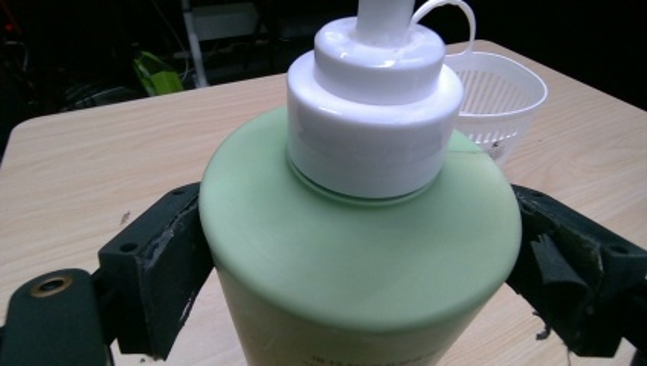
Depth-wise, which is further back, the bottle at (359,235) or the basket at (495,92)?
the basket
Can you tell how far pixel (366,191) is from the camera?
about 2.6 in
Give me the range from the camera to pixel (32,234).
about 11.3 in
